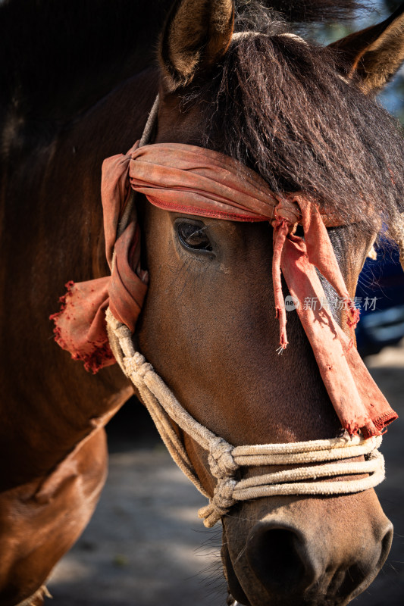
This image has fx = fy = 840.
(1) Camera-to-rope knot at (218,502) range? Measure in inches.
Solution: ~37.7 inches
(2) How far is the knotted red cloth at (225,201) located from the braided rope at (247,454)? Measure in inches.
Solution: ~11.3 inches
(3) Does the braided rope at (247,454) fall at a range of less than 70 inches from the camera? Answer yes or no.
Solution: yes
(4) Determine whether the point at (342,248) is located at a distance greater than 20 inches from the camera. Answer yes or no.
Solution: yes
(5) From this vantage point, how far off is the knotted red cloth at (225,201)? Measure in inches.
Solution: ~37.7 inches
